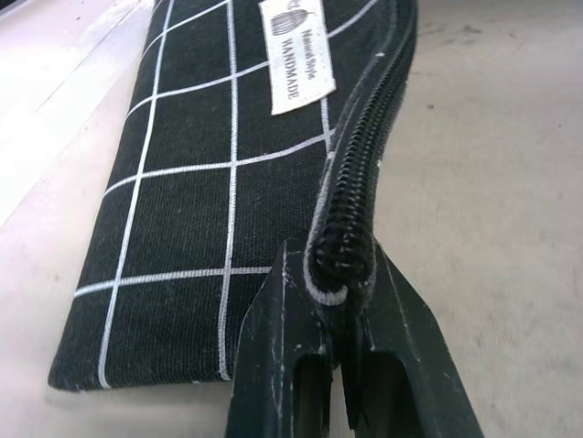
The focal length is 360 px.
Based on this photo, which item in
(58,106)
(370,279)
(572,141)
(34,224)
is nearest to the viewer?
(370,279)

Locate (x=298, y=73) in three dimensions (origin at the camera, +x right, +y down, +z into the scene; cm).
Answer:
(0.3, -5.2, 12.8)

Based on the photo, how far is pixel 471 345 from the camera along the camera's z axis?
0.095 metres

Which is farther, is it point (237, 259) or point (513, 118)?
point (513, 118)

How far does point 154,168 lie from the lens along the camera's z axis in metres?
0.133

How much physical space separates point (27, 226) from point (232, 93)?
0.340 feet

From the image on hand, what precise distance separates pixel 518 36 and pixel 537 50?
0.011 m

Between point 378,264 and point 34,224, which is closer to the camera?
point 378,264

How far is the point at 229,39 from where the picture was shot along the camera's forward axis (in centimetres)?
15.2

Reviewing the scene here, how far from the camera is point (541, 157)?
0.118 meters

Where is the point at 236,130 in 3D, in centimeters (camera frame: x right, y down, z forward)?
(-1.9, -3.1, 12.8)

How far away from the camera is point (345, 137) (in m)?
0.077

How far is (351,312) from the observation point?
63 mm

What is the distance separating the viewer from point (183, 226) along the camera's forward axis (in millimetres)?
114

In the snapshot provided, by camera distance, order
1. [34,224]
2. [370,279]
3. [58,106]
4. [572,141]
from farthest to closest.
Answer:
[58,106], [34,224], [572,141], [370,279]

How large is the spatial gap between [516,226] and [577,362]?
0.128ft

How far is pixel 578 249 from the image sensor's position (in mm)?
101

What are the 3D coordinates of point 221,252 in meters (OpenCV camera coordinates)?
(-0.021, 0.010, 0.105)

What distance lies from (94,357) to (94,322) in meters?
0.011

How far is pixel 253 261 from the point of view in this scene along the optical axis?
101mm

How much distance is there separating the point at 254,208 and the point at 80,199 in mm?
88
